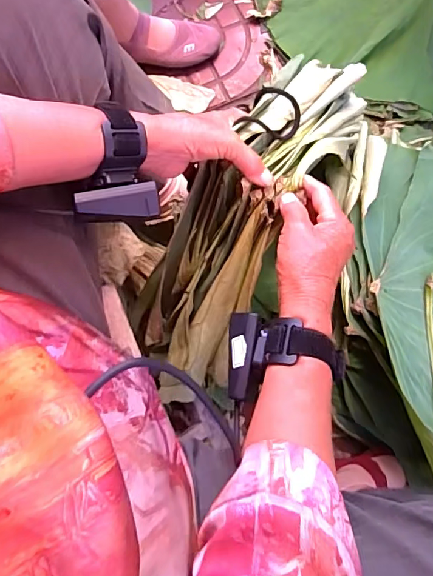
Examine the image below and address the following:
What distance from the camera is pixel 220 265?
1.583 ft

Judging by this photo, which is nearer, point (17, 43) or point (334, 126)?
point (17, 43)

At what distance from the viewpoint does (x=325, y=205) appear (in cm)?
38.5

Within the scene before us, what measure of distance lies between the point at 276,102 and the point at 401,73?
1.249ft

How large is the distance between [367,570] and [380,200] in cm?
41.6

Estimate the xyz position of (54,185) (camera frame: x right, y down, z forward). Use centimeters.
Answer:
(-12.9, -8.9, 35.5)

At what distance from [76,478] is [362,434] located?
1.738 feet

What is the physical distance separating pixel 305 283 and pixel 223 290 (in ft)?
0.498

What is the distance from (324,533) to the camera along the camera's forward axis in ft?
0.904

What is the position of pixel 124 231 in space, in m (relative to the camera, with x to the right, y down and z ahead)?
(-0.120, -0.086, 0.596)

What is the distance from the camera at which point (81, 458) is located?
0.235m

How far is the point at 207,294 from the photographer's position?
50.1 centimetres

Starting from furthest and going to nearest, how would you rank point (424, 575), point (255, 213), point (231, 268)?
point (231, 268)
point (255, 213)
point (424, 575)

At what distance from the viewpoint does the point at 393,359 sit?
1.743ft

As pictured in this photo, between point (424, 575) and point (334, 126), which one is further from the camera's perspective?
point (334, 126)

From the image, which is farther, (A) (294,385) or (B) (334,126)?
(B) (334,126)

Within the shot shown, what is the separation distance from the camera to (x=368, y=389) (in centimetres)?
60.8

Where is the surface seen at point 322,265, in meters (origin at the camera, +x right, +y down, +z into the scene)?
(0.089, -0.024, 0.359)

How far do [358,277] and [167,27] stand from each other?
1.762 ft

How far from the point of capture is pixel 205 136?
37.1cm

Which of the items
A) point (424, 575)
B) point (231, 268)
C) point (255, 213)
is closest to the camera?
point (424, 575)

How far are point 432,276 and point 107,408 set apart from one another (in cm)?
47.3

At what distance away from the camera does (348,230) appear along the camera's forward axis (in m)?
0.373
